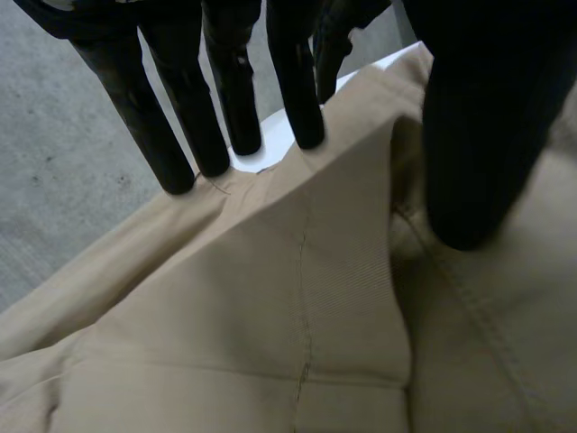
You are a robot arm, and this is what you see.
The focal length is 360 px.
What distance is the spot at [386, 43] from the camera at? 141.3 cm.
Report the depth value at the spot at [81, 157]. 61.6 cm.
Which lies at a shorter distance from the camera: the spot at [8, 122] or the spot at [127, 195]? The spot at [8, 122].
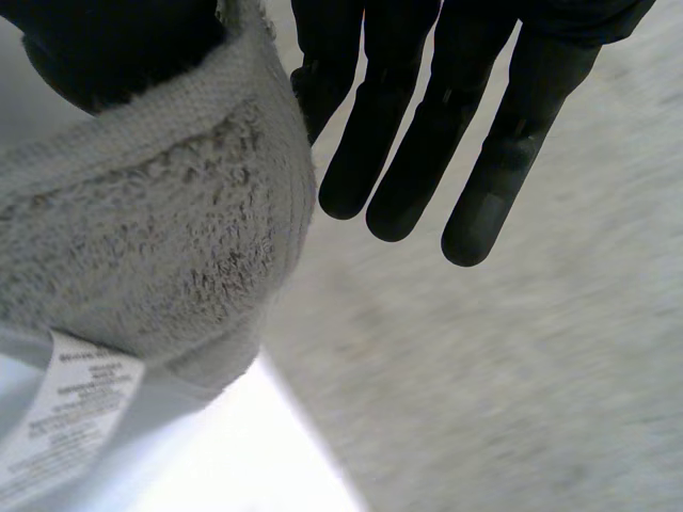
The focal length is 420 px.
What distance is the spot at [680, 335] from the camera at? 49.4 cm.
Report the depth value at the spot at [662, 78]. 47.4 cm.
